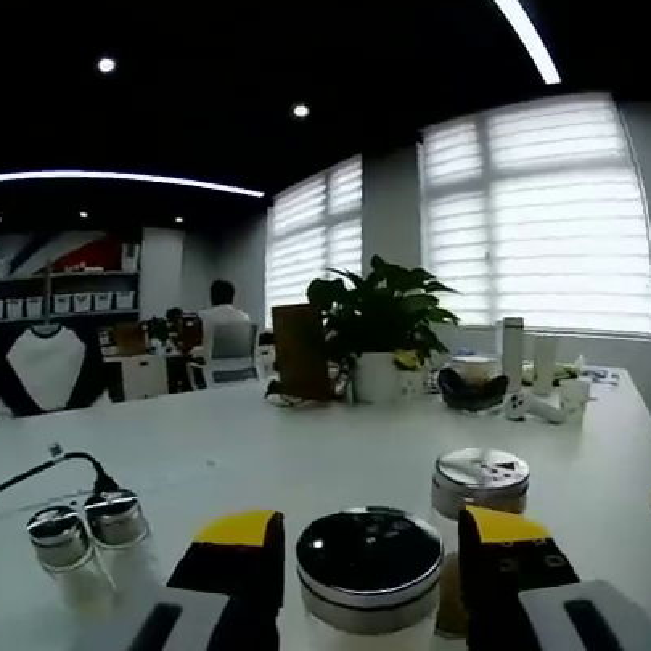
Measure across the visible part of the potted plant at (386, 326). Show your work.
Actual size ≈ 28.9 cm
Opposite edges: (328, 347), (440, 308)
Size in the image = √((440 - 328)² + (347 - 308)²) = 119 px
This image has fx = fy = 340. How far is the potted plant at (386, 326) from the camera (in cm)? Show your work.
Depth = focal length × actual size / size in the image = 340 × 28.9 / 119 = 82.6 cm
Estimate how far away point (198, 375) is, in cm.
239.8
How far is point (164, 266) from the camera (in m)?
4.158
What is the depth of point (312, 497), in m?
0.363
